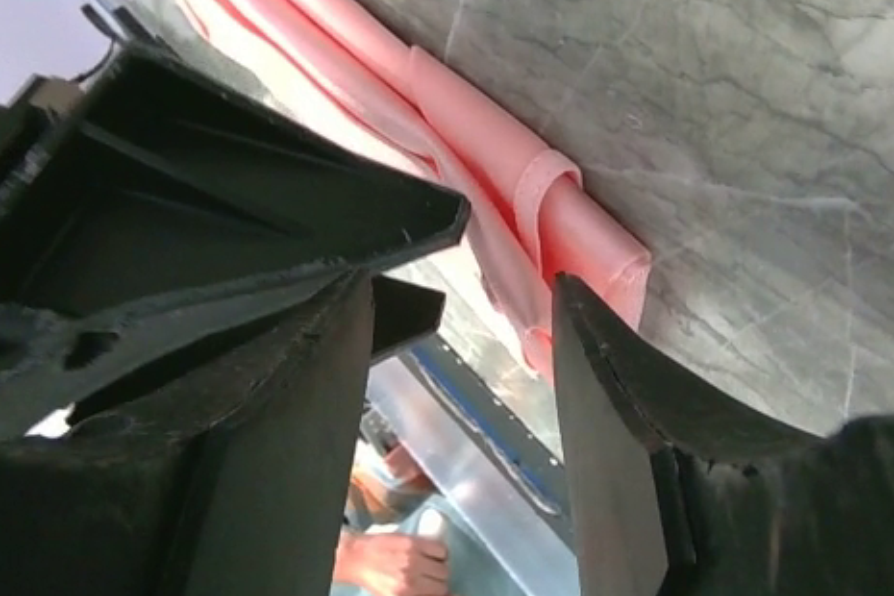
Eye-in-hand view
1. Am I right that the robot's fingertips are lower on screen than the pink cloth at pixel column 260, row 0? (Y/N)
Y
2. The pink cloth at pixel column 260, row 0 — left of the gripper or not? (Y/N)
Y
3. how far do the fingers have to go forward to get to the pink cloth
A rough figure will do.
11 cm
